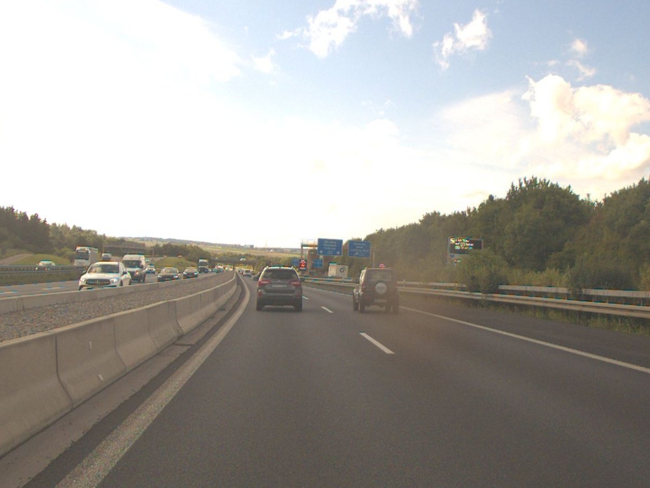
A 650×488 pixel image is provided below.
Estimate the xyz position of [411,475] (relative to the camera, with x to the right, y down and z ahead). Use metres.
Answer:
(0.66, 1.70, 6.77)

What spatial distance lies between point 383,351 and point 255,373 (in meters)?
4.47

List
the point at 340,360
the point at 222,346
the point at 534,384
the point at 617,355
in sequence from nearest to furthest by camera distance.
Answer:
the point at 534,384 → the point at 340,360 → the point at 617,355 → the point at 222,346

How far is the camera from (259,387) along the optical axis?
11.8 metres

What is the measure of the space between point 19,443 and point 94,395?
3.14 meters

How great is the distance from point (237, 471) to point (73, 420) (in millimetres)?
3185

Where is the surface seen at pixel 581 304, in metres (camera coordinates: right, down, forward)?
(8.74, 1.98, 30.22)

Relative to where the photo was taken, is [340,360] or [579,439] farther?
[340,360]

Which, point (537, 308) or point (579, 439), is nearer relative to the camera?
point (579, 439)

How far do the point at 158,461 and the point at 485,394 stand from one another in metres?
5.53

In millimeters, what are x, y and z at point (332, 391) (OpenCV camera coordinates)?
(95, 1829, 11444)

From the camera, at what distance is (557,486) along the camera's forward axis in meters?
6.52

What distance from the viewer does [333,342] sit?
64.6ft

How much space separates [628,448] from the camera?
7900 mm

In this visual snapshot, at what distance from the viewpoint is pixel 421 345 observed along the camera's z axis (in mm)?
18903

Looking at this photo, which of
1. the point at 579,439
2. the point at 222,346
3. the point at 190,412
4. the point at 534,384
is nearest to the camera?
the point at 579,439

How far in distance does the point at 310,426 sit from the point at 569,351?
33.3 ft

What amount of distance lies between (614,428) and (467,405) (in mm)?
1981

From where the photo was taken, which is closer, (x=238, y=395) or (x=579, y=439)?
(x=579, y=439)

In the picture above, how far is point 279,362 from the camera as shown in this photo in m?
15.2

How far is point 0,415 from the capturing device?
758 centimetres

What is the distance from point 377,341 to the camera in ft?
65.5

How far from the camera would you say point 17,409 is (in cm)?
802
